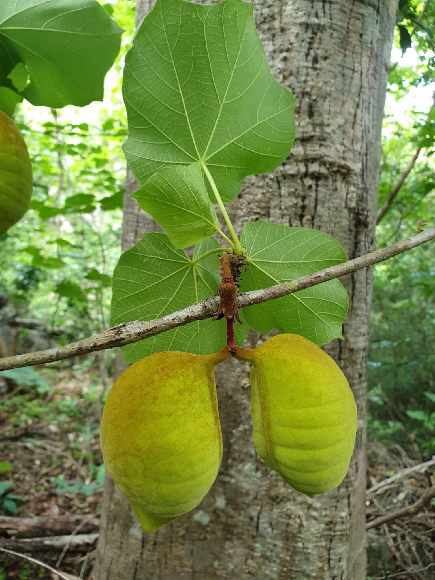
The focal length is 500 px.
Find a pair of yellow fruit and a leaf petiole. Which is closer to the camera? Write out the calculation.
Pair of yellow fruit: pixel (191, 435), depth: about 21.1 cm
Leaf petiole: pixel (223, 210), depth: about 25.8 cm
Depths: 21.1 < 25.8
Closer: pair of yellow fruit
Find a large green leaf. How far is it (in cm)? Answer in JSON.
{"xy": [167, 294], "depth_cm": 30.6}
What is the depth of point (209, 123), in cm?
27.5
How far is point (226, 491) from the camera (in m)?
0.411
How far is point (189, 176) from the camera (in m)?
0.235
